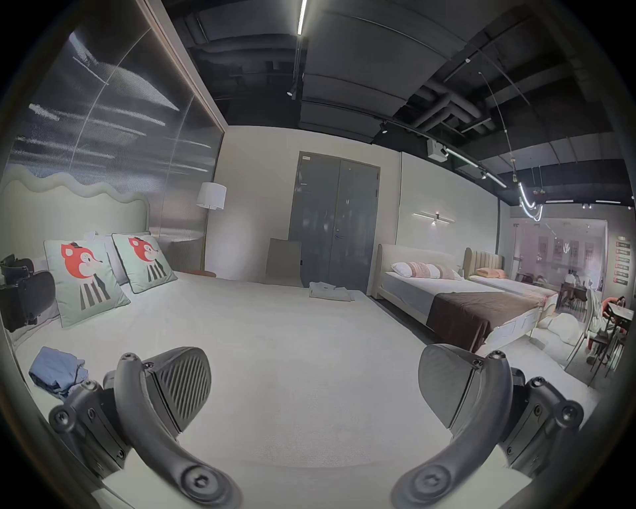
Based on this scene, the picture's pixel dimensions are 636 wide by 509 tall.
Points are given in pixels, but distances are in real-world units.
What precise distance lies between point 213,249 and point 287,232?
1.246 m

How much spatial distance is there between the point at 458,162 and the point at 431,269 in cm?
270.7

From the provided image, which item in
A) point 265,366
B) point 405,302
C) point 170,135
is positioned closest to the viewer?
point 265,366

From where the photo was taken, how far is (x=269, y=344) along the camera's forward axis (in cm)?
61.3

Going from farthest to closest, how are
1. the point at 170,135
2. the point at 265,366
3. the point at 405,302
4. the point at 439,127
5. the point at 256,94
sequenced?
1. the point at 439,127
2. the point at 256,94
3. the point at 405,302
4. the point at 170,135
5. the point at 265,366

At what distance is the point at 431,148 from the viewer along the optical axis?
9.971 ft

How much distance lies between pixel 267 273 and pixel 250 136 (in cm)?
240.4

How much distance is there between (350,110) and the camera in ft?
6.997

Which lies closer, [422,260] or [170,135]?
[170,135]

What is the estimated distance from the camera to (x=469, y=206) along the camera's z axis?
3.384 metres

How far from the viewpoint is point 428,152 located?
313.3 centimetres

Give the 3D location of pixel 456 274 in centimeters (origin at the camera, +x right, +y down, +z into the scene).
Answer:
(250.8, 34.9, 281.7)

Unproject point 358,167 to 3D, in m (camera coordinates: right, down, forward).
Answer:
(0.702, -1.518, 2.991)

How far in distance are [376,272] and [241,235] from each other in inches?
91.30

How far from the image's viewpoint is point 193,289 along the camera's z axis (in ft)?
3.258

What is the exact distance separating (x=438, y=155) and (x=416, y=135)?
618 millimetres

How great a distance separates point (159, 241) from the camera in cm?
153.2

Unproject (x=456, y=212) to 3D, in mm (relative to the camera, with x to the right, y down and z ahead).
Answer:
(3022, -940, 3336)

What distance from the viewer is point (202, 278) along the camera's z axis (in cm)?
126.7

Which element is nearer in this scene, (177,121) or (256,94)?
(177,121)

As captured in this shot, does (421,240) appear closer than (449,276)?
No

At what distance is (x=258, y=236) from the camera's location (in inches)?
112.87

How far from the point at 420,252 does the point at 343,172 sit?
77.63 inches
